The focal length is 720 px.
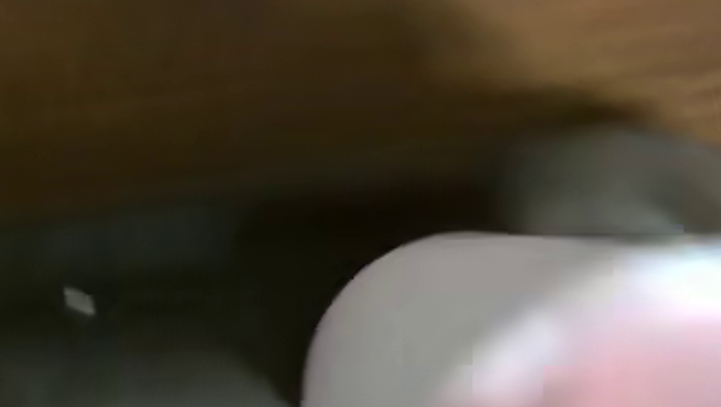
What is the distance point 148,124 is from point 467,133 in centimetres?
6.9

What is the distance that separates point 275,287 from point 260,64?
4.6cm

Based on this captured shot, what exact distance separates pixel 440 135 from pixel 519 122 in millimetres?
19

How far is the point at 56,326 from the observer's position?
0.130 m

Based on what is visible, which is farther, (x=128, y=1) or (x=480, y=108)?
(x=480, y=108)

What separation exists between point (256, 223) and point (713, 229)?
108mm

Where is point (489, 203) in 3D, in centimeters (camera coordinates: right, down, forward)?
(2.7, 0.0, 16.0)

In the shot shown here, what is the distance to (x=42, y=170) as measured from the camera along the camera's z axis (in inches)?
5.27

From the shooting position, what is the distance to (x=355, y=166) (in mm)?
152

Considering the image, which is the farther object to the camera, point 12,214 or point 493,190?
point 493,190

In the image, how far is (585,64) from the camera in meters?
0.174

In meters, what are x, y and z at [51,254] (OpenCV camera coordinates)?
(-0.059, 0.010, 0.131)

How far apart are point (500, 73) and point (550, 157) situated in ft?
0.071

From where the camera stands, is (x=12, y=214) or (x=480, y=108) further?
(x=480, y=108)

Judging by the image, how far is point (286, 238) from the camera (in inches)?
5.75

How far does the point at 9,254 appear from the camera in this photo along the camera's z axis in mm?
129

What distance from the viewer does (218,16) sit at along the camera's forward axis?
0.149 metres

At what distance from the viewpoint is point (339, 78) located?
6.13 inches

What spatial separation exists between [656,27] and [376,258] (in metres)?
0.089

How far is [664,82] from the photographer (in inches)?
7.11

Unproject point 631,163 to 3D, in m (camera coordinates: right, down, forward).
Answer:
(0.061, -0.008, 0.172)
